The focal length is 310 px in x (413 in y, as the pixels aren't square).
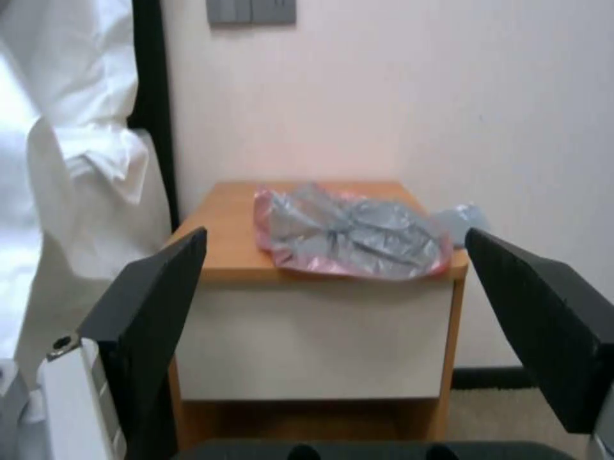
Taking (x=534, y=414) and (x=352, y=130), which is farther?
(x=534, y=414)

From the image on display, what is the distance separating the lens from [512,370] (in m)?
0.827

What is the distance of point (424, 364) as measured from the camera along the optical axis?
1.375ft

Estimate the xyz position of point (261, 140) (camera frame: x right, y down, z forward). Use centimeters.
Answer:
(-9.8, -14.1, 67.5)

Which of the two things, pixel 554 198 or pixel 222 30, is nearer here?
pixel 222 30

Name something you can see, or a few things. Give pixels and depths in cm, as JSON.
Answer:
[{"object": "bag", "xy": [352, 236], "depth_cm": 38.8}]

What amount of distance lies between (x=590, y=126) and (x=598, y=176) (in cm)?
9.3

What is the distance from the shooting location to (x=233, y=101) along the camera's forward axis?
65.3 centimetres

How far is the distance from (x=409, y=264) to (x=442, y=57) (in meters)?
0.434

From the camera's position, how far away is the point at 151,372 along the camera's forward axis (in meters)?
0.088

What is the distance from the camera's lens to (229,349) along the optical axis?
16.16 inches

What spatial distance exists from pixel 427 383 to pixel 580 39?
2.033 ft

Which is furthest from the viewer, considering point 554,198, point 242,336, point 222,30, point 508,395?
point 508,395

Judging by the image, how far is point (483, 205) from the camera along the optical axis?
2.352 ft

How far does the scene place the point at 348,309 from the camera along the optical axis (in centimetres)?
39.5

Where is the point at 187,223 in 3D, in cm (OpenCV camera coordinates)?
(-18.5, -0.6, 48.5)

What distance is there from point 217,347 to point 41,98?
1.108ft

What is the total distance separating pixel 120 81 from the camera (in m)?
0.494
